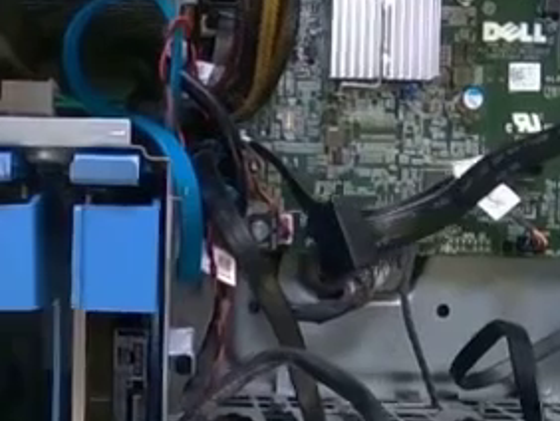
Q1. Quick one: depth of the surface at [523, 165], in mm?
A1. 341 mm

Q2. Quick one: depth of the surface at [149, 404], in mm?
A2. 198 mm

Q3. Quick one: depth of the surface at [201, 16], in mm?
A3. 327 mm

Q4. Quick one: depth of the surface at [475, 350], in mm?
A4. 309 mm

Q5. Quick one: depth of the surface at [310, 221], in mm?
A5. 331 mm

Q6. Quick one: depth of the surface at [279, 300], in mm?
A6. 226 mm

